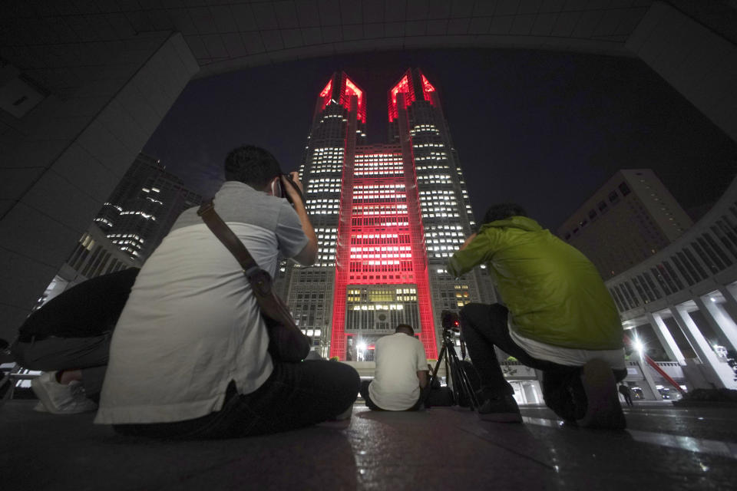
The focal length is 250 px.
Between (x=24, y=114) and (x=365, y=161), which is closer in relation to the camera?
(x=24, y=114)

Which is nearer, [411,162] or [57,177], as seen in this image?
[57,177]

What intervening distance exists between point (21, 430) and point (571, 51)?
27.3 ft

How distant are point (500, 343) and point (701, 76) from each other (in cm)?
515

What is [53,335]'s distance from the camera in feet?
5.05

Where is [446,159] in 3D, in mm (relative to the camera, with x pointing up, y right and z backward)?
(16347, 14881, -47875)

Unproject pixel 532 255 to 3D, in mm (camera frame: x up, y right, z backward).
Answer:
(-65, 1029, -1573)

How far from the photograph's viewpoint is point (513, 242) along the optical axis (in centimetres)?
169

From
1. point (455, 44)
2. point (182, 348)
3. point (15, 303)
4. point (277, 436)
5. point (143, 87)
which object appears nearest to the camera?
point (182, 348)

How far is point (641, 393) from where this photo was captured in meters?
22.4

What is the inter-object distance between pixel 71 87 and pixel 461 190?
155 ft

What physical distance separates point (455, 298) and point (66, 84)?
1466 inches

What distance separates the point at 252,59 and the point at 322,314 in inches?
1395

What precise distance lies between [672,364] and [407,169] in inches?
1678

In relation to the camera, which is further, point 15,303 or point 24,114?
point 24,114

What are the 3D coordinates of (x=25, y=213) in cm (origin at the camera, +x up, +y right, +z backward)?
(35, -378, -277)

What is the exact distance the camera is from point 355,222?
4703cm

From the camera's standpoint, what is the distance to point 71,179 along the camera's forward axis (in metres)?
3.10

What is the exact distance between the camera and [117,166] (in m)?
3.56

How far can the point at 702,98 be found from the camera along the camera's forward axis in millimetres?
3527

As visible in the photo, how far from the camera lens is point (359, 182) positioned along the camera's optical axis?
5100 cm

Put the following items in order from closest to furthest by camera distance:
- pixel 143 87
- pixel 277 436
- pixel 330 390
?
pixel 277 436 → pixel 330 390 → pixel 143 87

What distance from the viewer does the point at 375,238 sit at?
45281 mm
